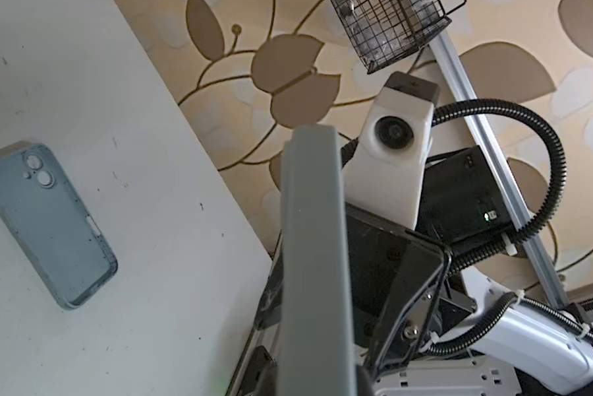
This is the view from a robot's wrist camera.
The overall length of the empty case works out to 157 millimetres.
